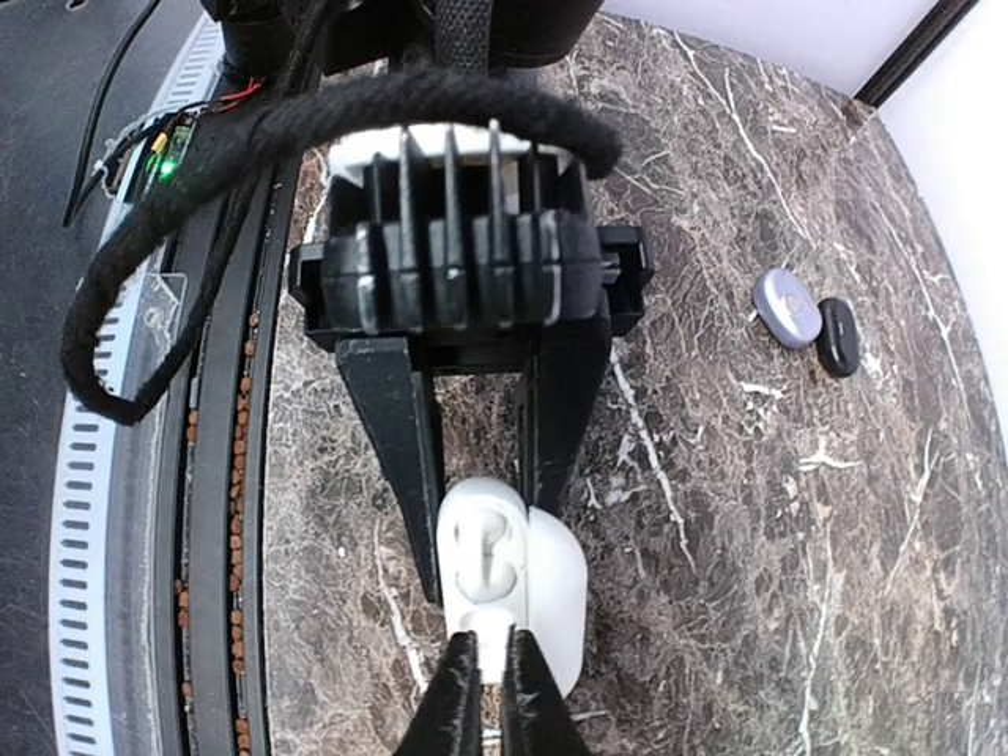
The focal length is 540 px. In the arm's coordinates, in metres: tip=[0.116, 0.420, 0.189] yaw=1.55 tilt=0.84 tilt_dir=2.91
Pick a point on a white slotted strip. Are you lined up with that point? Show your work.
White slotted strip: at (79, 644)
Where the gripper would land if lowered straight down: (414, 605)
Offset right in the picture ≈ -0.183 m
Offset up in the picture ≈ -0.043 m
Picture right, in the arm's axes = (cos(yaw), sin(yaw)) = (cos(1.55), sin(1.55)) = (0.021, 1.000)
Picture up, in the arm's axes = (-sin(yaw), cos(yaw)) = (-1.000, 0.021)
Move = offset right · picture right + offset up · picture up = -0.183 · (0.021, 1.000) + (-0.043) · (-1.000, 0.021) = (0.039, -0.184) m
New position = tip + move = (0.116, 0.420) + (0.039, -0.184) = (0.155, 0.236) m
Distance to move = √(0.039² + (-0.184)²) = 0.188 m
Lined up (within 0.02 m)? 0.188 ≥ 0.02, so no
